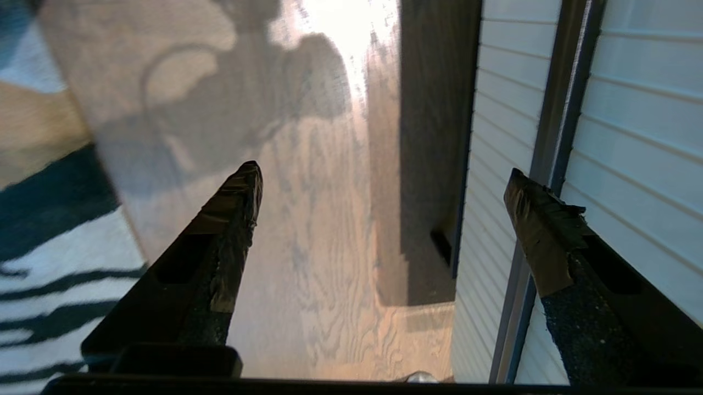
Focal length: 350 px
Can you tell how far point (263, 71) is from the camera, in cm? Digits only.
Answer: 42.9
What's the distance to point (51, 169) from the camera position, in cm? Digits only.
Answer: 44.4
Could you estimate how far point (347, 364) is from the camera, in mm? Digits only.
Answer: 687
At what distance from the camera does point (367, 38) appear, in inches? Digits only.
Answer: 16.7
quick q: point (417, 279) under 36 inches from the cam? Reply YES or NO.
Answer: YES.
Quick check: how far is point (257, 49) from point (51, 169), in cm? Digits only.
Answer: 30.7
